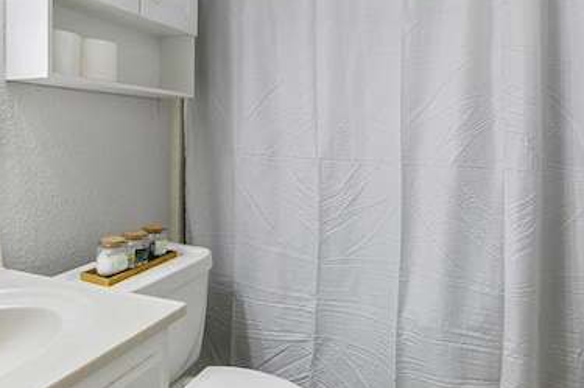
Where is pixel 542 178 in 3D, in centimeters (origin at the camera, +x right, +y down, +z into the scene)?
(70, -5, 132)

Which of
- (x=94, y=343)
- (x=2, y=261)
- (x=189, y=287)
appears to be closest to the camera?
(x=94, y=343)

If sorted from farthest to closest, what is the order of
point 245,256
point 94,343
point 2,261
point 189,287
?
point 245,256, point 189,287, point 2,261, point 94,343

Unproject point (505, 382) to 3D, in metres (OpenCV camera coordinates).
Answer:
(0.58, 0.51, 1.36)

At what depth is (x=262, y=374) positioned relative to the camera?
56.5 inches

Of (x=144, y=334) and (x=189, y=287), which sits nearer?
(x=144, y=334)

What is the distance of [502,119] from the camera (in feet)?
4.28

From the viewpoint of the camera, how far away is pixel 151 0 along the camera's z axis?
1272 mm

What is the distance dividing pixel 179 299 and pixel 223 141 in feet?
1.95

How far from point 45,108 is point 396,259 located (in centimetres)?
109

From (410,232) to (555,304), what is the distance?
1.44 feet

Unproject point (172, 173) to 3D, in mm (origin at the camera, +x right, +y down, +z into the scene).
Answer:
(-447, -80, 1738)

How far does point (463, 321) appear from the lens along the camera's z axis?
142 cm

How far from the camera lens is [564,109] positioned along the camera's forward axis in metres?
1.29

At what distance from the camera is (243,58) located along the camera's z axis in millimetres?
1598

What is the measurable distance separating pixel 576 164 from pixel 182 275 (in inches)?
44.1

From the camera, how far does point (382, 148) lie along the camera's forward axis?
146 cm

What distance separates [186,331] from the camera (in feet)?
4.56

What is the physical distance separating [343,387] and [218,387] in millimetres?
450

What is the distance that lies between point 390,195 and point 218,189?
2.05 ft

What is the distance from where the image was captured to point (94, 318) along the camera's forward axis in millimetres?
836

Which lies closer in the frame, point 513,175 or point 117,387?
point 117,387

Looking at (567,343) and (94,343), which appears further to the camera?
(567,343)
